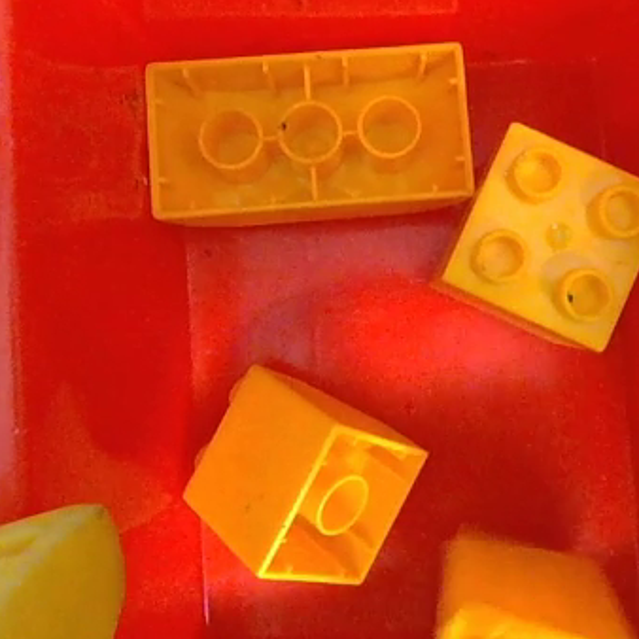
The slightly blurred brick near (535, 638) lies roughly 1.7 inches from the fingertips.
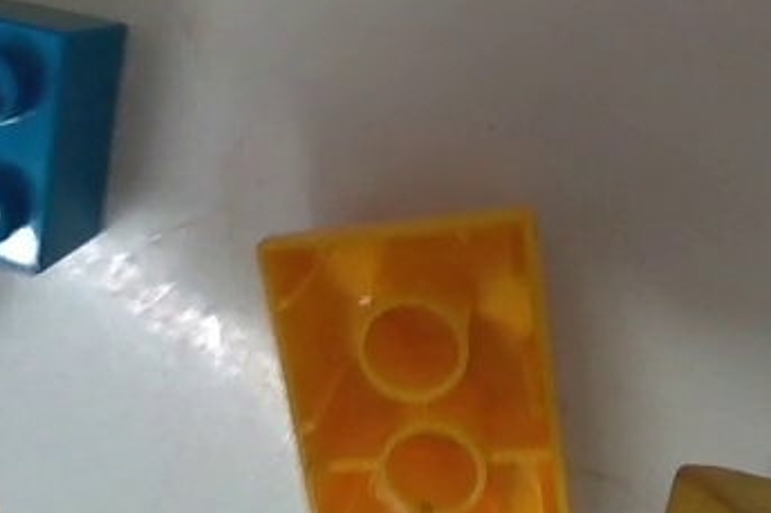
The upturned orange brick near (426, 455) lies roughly 0.8 inches from the fingertips.
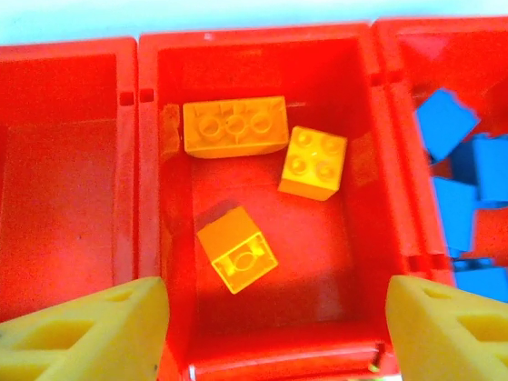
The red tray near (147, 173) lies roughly 3.6 inches from the fingertips.
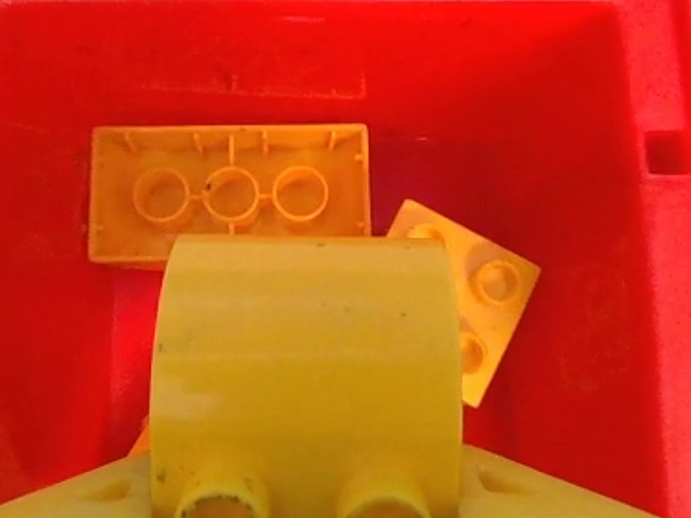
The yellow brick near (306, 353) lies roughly 1.2 inches from the fingertips.
